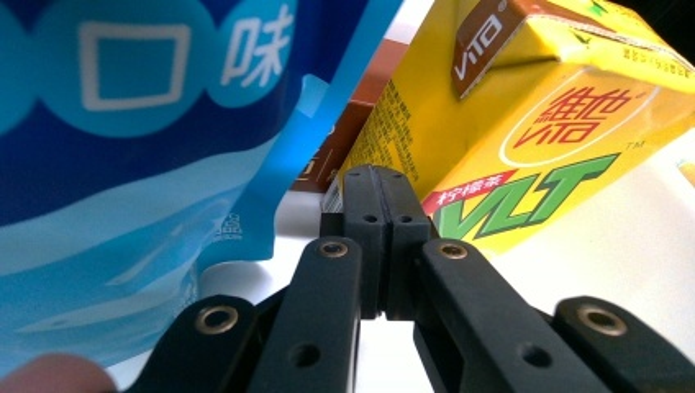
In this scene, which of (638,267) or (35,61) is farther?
(638,267)

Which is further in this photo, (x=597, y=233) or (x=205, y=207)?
(x=597, y=233)

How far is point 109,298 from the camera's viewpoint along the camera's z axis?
0.199ft

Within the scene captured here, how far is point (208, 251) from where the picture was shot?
113 mm

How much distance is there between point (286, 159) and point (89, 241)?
41 mm

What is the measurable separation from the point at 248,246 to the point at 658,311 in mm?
230

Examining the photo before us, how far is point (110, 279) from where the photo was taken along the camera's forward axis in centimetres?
5.6

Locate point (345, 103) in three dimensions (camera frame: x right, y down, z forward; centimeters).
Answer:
(-0.1, -2.0, 7.5)

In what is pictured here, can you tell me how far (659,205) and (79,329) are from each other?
0.36 metres

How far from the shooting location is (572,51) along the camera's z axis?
6.6 cm

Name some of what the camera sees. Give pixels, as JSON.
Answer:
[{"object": "carton", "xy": [523, 140]}]

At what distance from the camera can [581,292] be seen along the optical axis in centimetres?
18.8

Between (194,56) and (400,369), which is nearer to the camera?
(194,56)

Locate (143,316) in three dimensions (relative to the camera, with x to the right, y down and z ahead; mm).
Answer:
(-44, 26, 76)

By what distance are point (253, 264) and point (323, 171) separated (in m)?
0.05

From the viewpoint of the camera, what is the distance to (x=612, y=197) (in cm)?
25.9

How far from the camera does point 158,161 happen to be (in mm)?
45

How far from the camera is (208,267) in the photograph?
0.407 feet
